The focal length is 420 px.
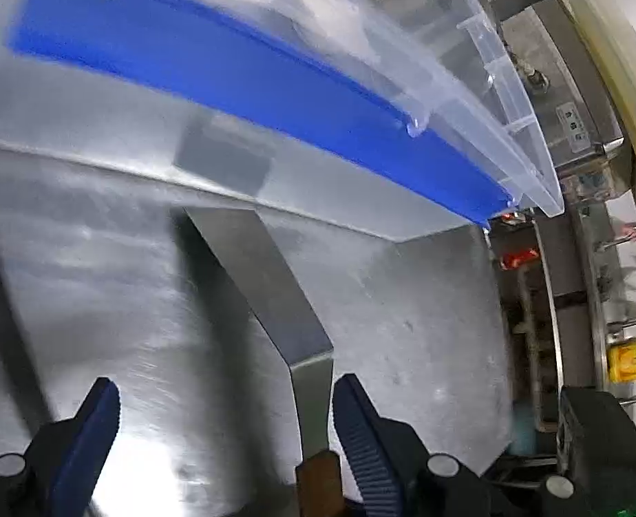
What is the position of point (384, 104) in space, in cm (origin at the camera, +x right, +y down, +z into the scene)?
(2.3, -4.9, 13.0)

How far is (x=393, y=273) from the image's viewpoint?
30.6 centimetres

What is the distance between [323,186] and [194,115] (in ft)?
0.29

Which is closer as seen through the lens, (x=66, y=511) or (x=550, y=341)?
(x=66, y=511)

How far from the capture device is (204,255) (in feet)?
0.64

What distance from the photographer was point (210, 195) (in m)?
0.21

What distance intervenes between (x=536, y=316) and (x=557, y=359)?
0.25 meters

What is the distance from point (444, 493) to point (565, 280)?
6.760 ft

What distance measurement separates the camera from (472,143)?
15.8cm

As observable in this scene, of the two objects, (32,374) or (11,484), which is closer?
(11,484)

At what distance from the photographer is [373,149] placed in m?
0.15

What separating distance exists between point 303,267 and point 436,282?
15.8 centimetres

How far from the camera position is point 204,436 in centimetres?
16.8

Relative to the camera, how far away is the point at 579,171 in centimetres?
49.2

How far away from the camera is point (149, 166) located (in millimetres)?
174

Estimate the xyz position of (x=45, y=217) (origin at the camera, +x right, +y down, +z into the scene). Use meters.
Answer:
(-0.106, -0.018, 0.142)

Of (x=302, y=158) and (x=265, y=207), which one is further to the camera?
(x=265, y=207)
